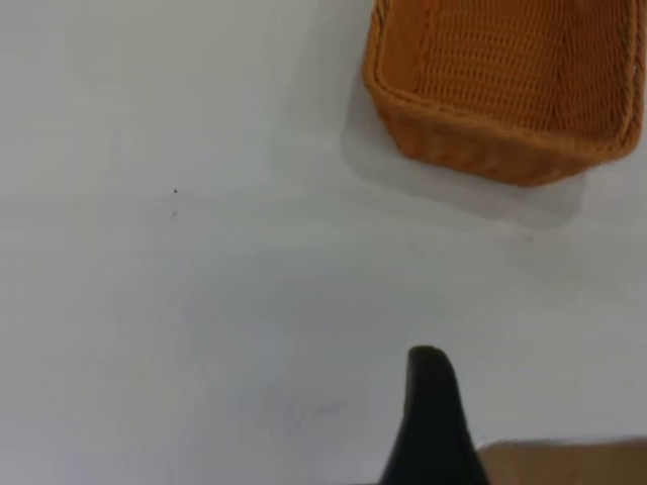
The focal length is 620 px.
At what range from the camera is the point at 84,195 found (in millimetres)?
494

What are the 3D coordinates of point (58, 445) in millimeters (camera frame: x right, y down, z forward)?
(-176, 127, 406)

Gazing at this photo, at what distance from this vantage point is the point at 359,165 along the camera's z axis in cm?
51.7

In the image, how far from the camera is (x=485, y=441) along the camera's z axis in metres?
0.417

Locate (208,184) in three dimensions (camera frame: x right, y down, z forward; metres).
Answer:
(-0.099, -0.053, 0.503)

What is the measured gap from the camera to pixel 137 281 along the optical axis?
1.513ft

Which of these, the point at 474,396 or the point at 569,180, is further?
the point at 569,180

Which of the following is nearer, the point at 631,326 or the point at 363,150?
the point at 631,326

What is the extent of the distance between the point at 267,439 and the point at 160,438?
0.070 m

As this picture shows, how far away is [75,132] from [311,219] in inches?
8.40

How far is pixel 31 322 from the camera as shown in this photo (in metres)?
0.444

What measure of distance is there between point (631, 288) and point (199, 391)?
0.327m

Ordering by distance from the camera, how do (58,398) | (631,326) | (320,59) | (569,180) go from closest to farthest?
(58,398) → (631,326) → (569,180) → (320,59)

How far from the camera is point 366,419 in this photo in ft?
1.375

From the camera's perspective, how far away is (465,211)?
19.67 inches

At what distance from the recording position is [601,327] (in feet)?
1.498

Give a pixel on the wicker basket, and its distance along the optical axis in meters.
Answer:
[486,142], 0.449 meters

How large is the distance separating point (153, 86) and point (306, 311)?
9.94 inches
